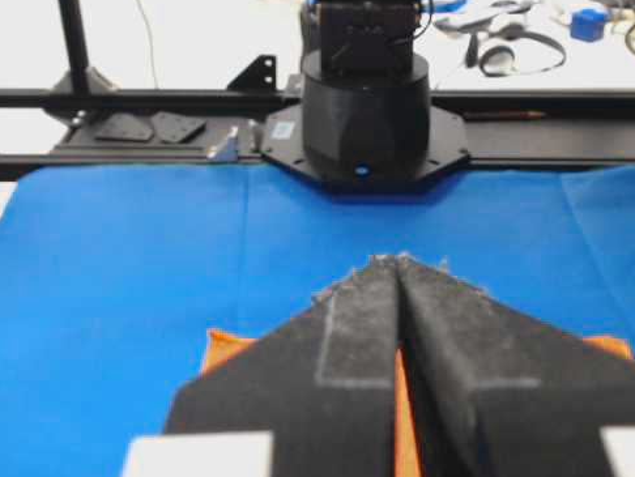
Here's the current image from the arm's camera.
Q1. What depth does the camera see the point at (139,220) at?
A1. Roughly 74.1cm

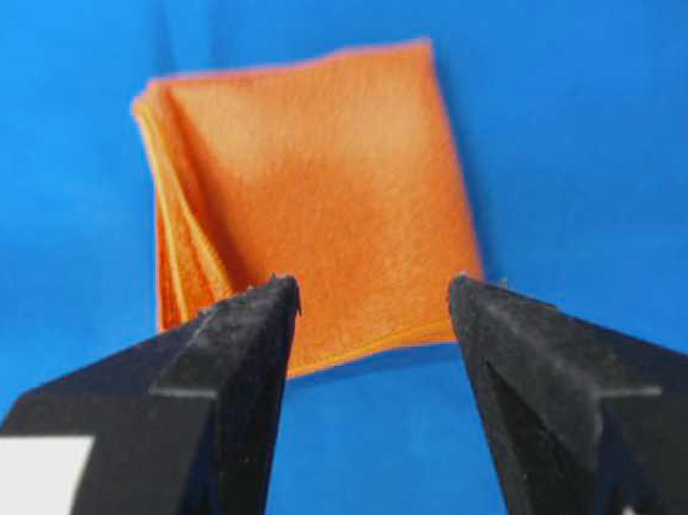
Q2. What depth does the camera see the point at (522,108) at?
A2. Roughly 38.7cm

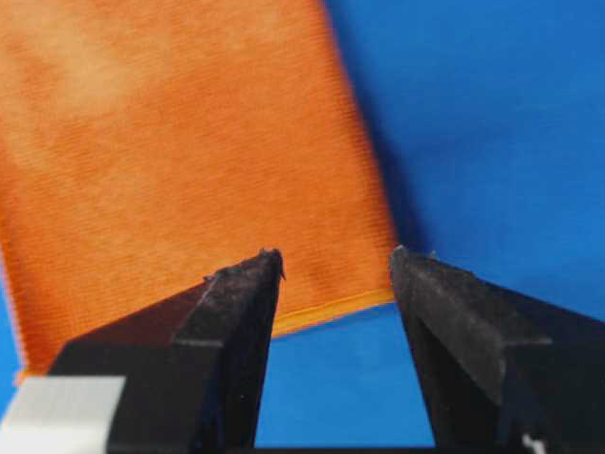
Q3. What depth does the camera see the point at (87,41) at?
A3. Roughly 25.0cm

